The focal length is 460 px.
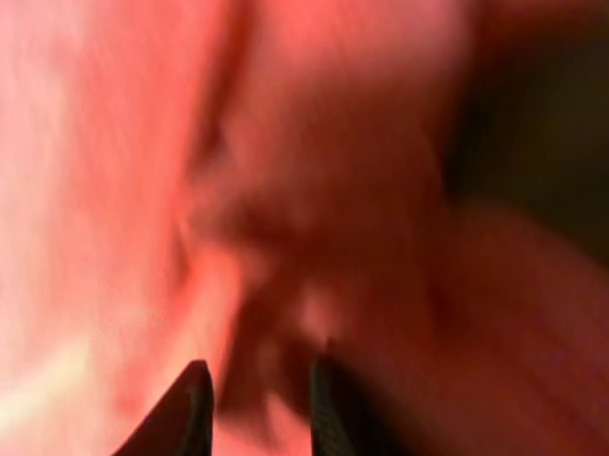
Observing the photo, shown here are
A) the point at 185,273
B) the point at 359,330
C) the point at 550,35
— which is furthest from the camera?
the point at 185,273

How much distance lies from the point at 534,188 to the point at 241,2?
74 mm

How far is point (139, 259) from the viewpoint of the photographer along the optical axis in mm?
132

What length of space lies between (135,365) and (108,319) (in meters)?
0.018

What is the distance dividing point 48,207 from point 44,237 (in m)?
0.012

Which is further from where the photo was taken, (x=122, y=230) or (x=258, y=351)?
(x=122, y=230)

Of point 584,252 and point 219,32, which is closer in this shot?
point 584,252

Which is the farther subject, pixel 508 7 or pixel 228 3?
pixel 228 3

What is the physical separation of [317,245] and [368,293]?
0.047ft

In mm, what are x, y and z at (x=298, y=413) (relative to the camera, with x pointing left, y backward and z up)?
(2, -104, -43)

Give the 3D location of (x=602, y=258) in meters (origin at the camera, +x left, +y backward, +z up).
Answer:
(-0.045, -0.073, -0.005)

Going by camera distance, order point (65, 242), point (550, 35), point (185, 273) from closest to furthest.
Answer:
point (550, 35)
point (185, 273)
point (65, 242)

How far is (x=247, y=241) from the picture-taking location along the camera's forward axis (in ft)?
0.343

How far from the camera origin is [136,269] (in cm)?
13.3

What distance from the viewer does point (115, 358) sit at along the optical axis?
0.467 ft

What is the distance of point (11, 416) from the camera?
18.6 centimetres

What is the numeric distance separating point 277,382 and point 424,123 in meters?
0.065

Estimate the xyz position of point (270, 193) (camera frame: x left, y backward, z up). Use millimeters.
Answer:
(8, -100, 8)

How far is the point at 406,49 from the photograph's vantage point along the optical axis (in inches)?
3.31

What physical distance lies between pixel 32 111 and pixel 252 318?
12.5cm

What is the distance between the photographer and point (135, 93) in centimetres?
12.8

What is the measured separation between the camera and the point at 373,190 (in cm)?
9.1

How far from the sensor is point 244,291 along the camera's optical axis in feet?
0.348
